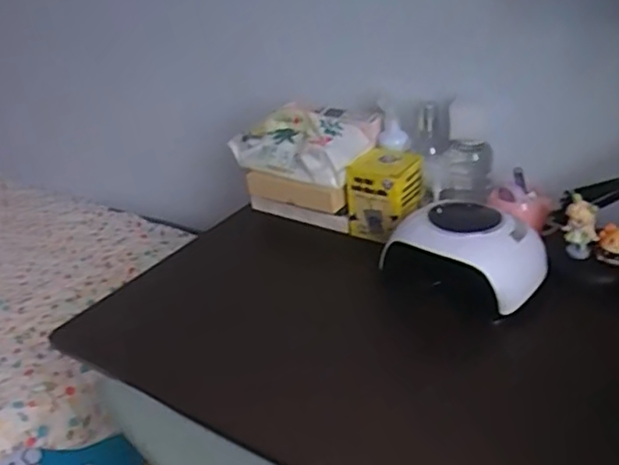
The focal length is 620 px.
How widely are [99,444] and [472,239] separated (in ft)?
2.424

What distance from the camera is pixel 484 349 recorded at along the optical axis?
86.6cm

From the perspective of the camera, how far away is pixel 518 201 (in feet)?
3.109

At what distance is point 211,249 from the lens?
1014mm

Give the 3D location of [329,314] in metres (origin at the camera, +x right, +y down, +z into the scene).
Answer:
(0.031, 0.129, 0.977)

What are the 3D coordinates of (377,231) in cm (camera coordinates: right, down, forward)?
(11.2, -0.2, 102.2)

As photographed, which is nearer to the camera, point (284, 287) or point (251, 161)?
point (284, 287)

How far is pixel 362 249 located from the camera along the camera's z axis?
964 mm

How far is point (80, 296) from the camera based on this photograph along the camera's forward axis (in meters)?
1.329

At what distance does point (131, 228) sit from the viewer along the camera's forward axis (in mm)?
1582

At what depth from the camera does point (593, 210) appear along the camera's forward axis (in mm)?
855

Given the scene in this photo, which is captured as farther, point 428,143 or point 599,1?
point 428,143

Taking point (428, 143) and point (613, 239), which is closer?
point (613, 239)

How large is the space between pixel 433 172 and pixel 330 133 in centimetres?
18.1

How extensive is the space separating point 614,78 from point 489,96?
0.573ft

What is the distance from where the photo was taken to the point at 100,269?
1.400 m

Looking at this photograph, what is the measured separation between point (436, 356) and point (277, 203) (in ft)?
1.281

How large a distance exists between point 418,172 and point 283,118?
24.5 cm

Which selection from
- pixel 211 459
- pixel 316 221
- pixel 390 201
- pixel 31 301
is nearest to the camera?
pixel 211 459

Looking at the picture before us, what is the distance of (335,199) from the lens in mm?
1033

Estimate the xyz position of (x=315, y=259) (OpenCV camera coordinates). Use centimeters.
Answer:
(0.9, 4.3, 99.3)

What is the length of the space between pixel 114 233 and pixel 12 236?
11.26 inches

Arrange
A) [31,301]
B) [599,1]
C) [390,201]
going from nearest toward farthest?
[599,1], [390,201], [31,301]
